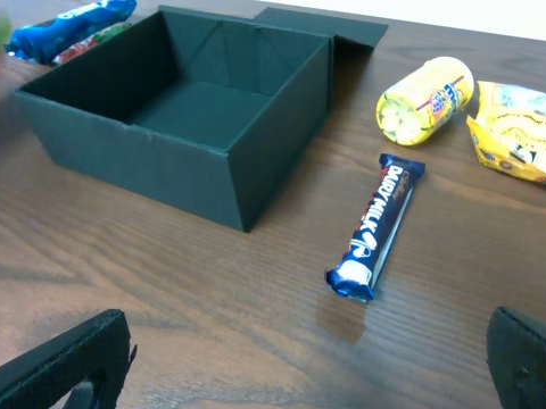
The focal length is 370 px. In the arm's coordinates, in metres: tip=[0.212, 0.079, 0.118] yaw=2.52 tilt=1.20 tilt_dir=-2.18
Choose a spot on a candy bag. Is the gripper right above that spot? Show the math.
Candy bag: at (527, 126)
Going straight down, the gripper lands: below the image
Gap right in the image ~ 0.181 m
Gap up in the image ~ 0.217 m
Image right, in the arm's axes = (cos(yaw), sin(yaw)) = (cos(2.52), sin(2.52)) = (-0.813, 0.582)
Image up, in the arm's axes = (-sin(yaw), cos(yaw)) = (-0.582, -0.813)
Move = gap right * image right + gap up * image up = 0.181 * (-0.813, 0.582) + 0.217 * (-0.582, -0.813) = (-0.273, -0.071) m
Goal = tip + move = (0.212, 0.079) + (-0.273, -0.071) = (-0.061, 0.008) m
Length of the move = sqrt((-0.273)**2 + (-0.071)**2) = 0.282 m
Lined up (within 0.02 m)? 0.282 >= 0.02, so no
